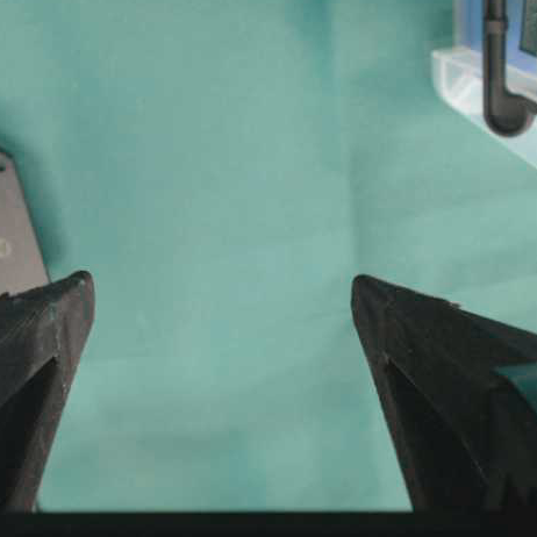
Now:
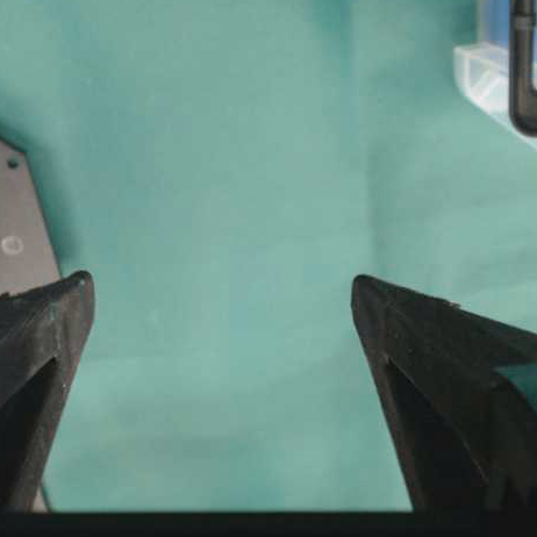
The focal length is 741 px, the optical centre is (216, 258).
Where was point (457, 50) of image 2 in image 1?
[434, 54]
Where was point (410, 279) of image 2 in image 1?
[393, 279]
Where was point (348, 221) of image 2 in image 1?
[331, 222]
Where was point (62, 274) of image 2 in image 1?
[50, 277]
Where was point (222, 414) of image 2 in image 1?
[210, 414]
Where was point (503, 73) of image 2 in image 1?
[478, 76]
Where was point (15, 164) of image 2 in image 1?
[3, 168]
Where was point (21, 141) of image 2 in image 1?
[8, 145]
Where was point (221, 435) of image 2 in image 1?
[209, 434]
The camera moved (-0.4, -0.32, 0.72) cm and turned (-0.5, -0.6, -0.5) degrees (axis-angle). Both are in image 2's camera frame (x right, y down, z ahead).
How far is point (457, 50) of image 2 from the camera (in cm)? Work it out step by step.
Match in image 1: (434, 54)
Lens distortion: small
Without the rotation = (434, 54) rotated by (0.5, 0.6, 0.5) degrees = (445, 48)
Shift in x = 445 - 457 = -12 px
Pixels from centre = 445 - 216 = 229 px
Depth = (focal length * move right - pixels from centre * move ahead) / shift = (741 * (-0.4) - 229 * 0.72) / (-12) = (-296.4 - 164.88) / (-12) = -461.28 / (-12) = 38.4 cm
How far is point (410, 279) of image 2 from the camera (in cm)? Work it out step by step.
Match in image 1: (393, 279)
Lens distortion: small
Without the rotation = (393, 279) rotated by (0.5, 0.6, 0.5) degrees = (401, 274)
Shift in x = 401 - 410 = -9 px, too small to triangulate
Depth: about 45.1 cm
